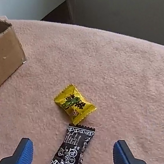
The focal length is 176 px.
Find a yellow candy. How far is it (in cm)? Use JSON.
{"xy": [74, 103], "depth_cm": 18.5}
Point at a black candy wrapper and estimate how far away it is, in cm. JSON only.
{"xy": [73, 150], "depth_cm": 15.5}
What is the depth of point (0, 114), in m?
0.208
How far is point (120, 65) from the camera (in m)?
0.219
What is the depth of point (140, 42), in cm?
23.8
